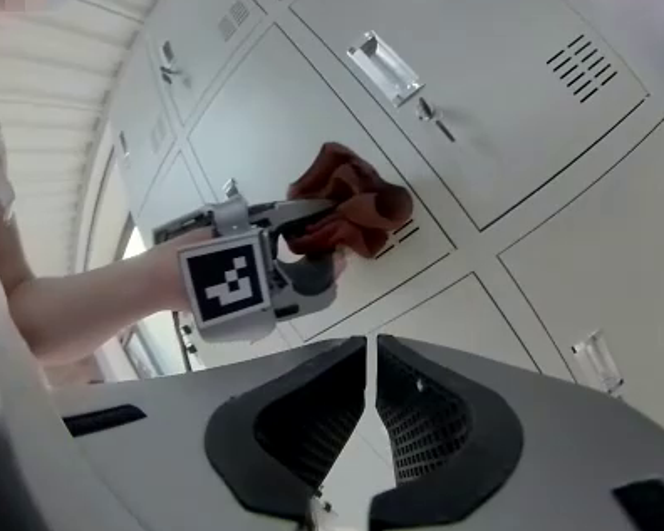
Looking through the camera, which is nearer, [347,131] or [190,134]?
[347,131]

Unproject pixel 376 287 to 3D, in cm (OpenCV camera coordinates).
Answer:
(5.3, 2.7, 30.4)

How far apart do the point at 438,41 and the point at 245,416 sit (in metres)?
0.337

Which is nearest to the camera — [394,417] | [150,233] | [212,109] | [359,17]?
[394,417]

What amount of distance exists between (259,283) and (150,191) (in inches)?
20.10

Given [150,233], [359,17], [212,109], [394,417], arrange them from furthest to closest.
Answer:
[150,233]
[212,109]
[359,17]
[394,417]

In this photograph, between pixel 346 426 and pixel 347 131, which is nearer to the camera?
pixel 346 426

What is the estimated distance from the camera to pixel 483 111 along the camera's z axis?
19.7 centimetres

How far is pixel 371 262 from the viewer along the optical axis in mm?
298

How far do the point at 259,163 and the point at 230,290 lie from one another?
0.781 ft

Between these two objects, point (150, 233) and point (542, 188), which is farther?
point (150, 233)

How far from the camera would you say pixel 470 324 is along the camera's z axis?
0.264 metres

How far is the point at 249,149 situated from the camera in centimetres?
34.3

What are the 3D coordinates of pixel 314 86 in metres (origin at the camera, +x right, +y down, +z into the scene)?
(-0.028, -0.225, 0.272)

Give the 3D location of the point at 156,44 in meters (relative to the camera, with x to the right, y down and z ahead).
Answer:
(-0.453, -0.505, 0.415)

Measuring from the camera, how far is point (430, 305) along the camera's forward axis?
0.280 meters

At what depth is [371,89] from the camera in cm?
24.2

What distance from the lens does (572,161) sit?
0.556 ft

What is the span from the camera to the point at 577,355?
213 millimetres

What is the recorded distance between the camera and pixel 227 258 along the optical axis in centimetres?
16.3

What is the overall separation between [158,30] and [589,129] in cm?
86.9

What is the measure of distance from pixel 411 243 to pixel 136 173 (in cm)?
65.1

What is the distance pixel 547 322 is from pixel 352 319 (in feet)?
0.758
